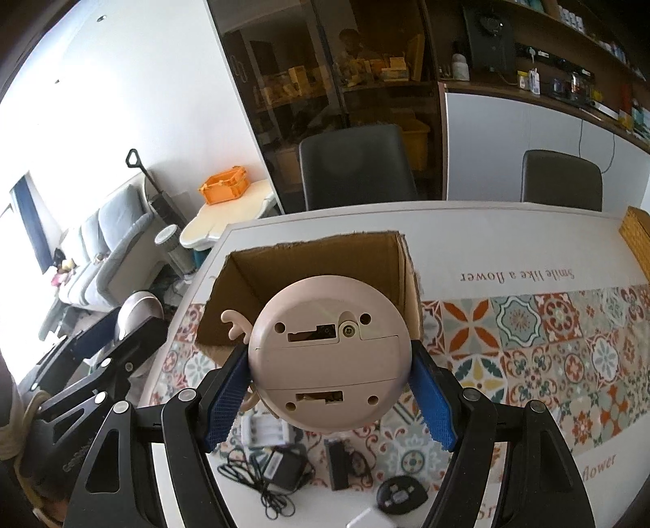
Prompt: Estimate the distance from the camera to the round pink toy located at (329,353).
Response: 95 mm.

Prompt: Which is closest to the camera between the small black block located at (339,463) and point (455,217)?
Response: The small black block located at (339,463).

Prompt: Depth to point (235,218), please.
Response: 1259 mm.

